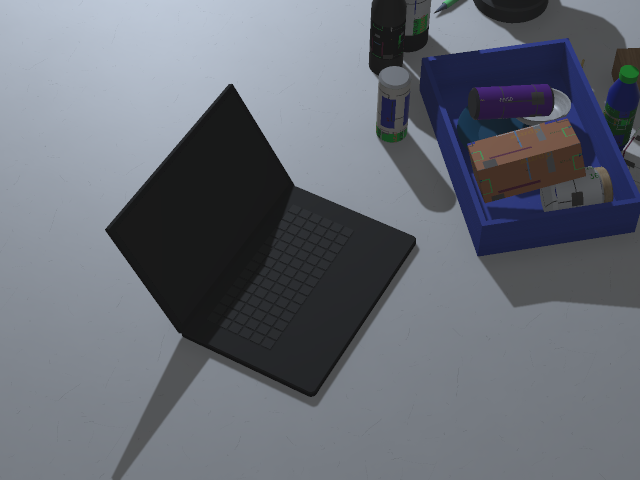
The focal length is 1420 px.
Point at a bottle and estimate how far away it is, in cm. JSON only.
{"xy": [622, 105], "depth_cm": 228.7}
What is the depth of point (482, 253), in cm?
222.4
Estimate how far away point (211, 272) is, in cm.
216.3
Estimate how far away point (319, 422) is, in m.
2.032
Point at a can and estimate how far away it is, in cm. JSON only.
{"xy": [393, 104], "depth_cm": 230.7}
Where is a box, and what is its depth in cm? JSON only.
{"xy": [526, 159], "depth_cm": 218.0}
